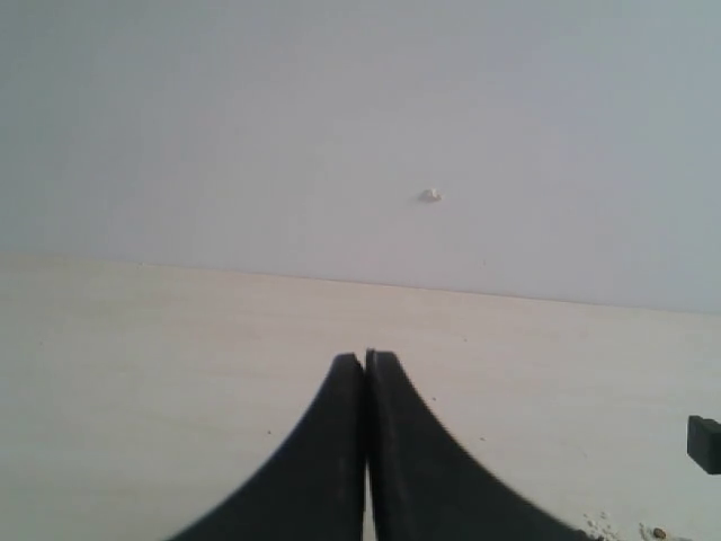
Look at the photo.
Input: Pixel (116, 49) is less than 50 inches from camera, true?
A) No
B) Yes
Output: B)
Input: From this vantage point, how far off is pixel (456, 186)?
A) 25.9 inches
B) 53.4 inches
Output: A)
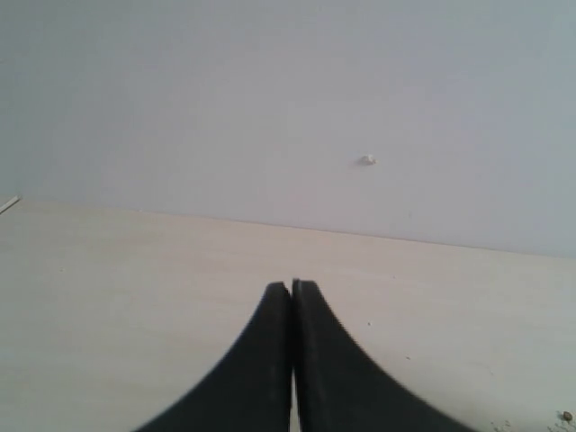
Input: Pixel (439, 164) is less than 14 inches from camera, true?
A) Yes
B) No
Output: B)
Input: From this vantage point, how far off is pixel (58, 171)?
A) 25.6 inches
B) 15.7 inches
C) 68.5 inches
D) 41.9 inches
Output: A)
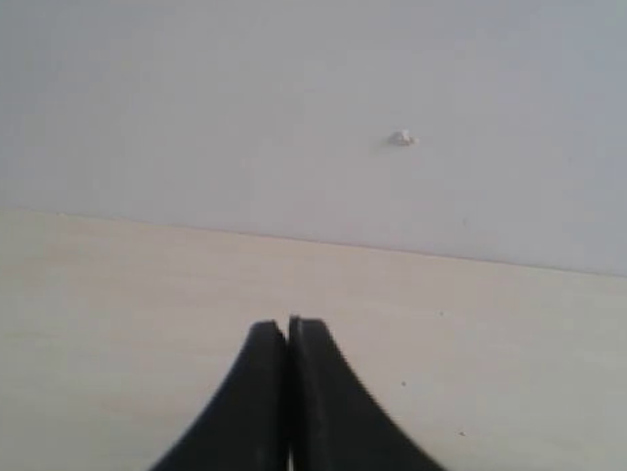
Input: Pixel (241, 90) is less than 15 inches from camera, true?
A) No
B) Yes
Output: A)
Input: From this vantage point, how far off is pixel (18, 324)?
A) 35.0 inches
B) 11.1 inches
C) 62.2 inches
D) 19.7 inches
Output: D)
